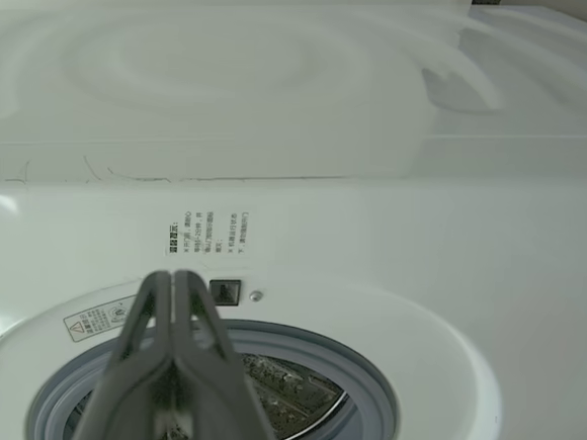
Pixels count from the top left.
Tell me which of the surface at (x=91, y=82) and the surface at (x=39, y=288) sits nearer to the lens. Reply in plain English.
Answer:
Of the surface at (x=91, y=82) and the surface at (x=39, y=288), the shallower in depth is the surface at (x=39, y=288).
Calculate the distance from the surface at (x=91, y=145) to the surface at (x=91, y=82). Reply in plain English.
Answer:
The distance from the surface at (x=91, y=145) to the surface at (x=91, y=82) is 12.4 centimetres.
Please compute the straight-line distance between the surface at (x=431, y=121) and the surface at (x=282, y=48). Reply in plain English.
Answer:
A string stretched from the surface at (x=431, y=121) to the surface at (x=282, y=48) would measure 21.6 centimetres.
